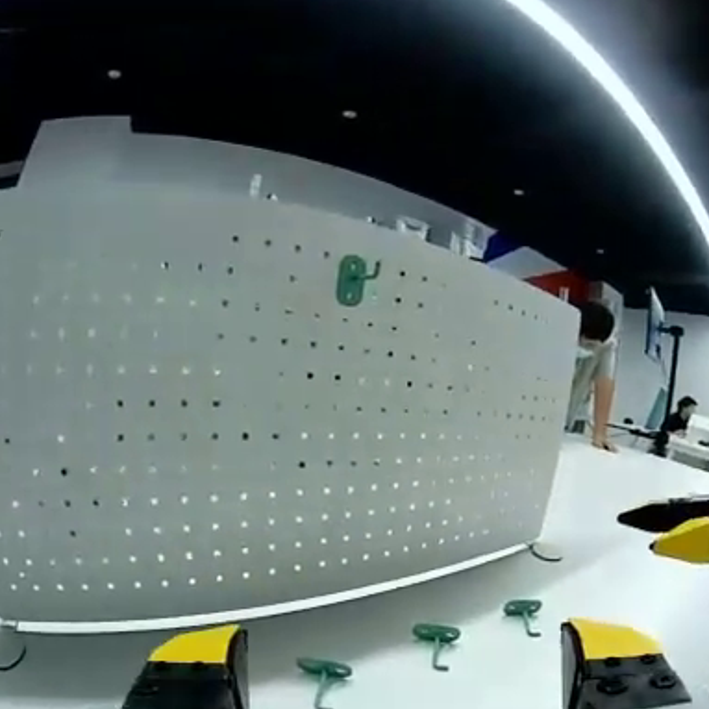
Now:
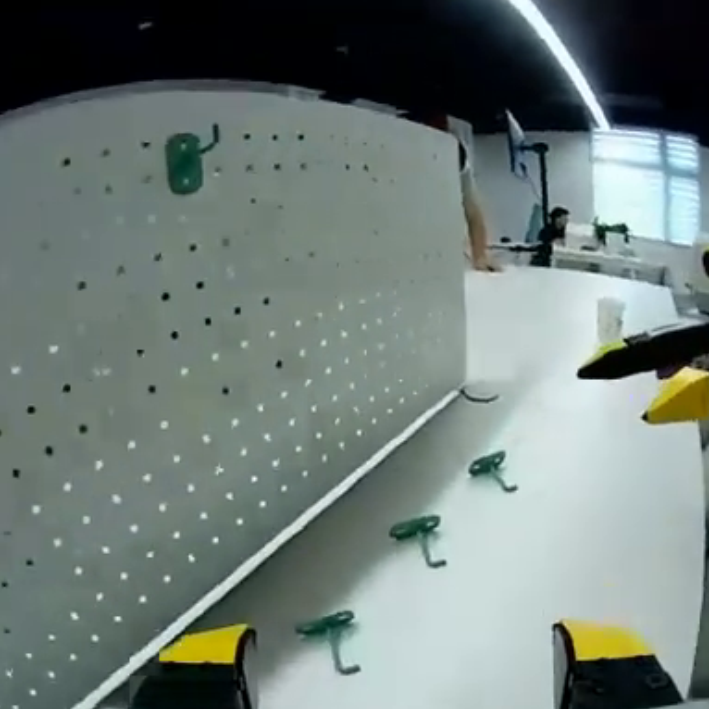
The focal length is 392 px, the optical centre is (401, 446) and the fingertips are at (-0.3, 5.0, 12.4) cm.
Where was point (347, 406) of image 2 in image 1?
[421, 519]
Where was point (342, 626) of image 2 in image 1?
[337, 678]
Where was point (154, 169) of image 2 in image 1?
[327, 276]
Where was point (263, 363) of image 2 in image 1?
[365, 456]
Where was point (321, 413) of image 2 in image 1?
[397, 515]
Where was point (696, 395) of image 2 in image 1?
[705, 538]
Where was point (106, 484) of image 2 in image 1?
[183, 484]
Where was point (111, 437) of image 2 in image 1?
[203, 454]
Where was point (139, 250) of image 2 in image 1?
[295, 333]
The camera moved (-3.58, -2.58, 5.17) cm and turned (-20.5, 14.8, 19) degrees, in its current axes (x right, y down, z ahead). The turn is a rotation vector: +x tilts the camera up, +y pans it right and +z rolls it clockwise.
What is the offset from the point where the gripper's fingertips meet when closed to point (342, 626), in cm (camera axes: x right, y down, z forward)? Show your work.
In image 1: (337, 678)
Lens distortion: too large to triangulate
Depth ≈ 26.2 cm
Right of the camera ≈ -4.3 cm
Down from the camera ≈ 13.1 cm
From the fingertips = (right, down, depth) - fingertips = (-4.3, 13.1, 26.2) - (-0.3, 5.0, 12.4) = (-4.0, 8.1, 13.8) cm
Is that point where the fingertips would close? no
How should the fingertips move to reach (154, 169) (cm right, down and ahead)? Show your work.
In image 1: (327, 276)
Lens distortion: too large to triangulate
Depth ≈ 15.3 cm
Right of the camera ≈ -14.7 cm
Down from the camera ≈ -16.4 cm
From the fingertips = (right, down, depth) - fingertips = (-14.7, -16.4, 15.3) - (-0.3, 5.0, 12.4) = (-14.4, -21.4, 2.9) cm
Is that point where the fingertips would close? no
